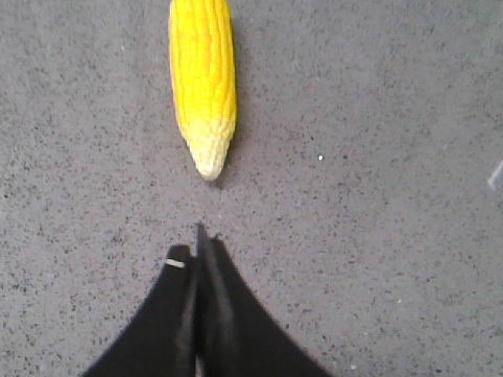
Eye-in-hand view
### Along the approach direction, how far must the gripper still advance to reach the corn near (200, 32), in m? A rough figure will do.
0.29 metres from the fingertips.

